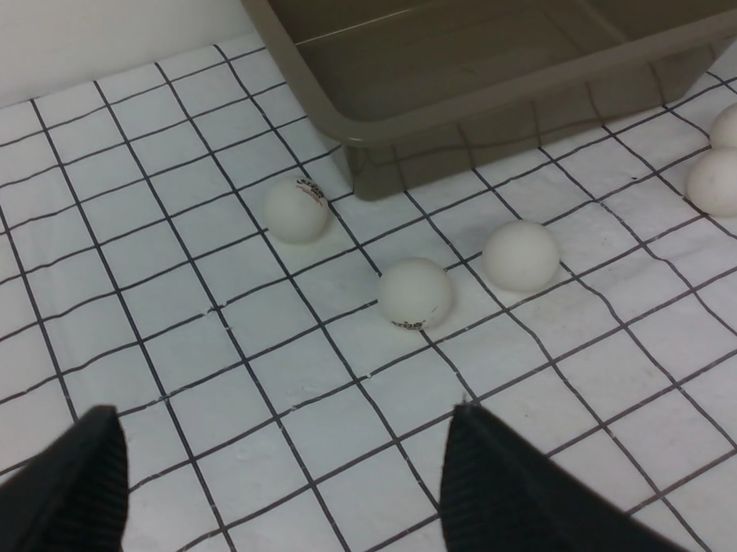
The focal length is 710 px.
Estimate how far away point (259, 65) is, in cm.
54.0
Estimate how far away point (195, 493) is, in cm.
35.3
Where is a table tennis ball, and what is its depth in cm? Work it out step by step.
Pixel: (414, 283)
Edge pixels: (378, 294), (453, 294)
Span in pixels = 453 - 378 = 75 px
True span ≈ 4.1 cm
Distance from the camera = focal length × true span / span in pixels = 710 × 4.1 / 75 = 38.8 cm
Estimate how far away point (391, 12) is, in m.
0.556
